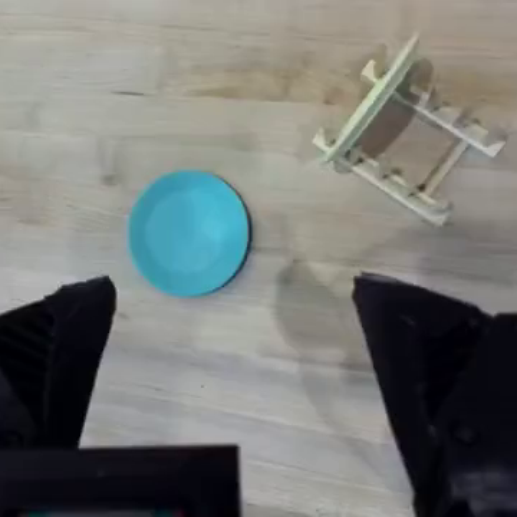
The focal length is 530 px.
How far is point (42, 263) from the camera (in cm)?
51.9
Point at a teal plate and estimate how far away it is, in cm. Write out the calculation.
Position in the image: (190, 220)
Endpoints: (188, 171), (188, 296)
Span in pixels = 296 − 171 = 125 px
True span ≈ 11.4 cm
Distance from the camera = focal length × true span ÷ span in pixels = 530 × 11.4 ÷ 125 = 48.3 cm
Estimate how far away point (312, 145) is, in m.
0.460
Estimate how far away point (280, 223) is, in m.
0.465
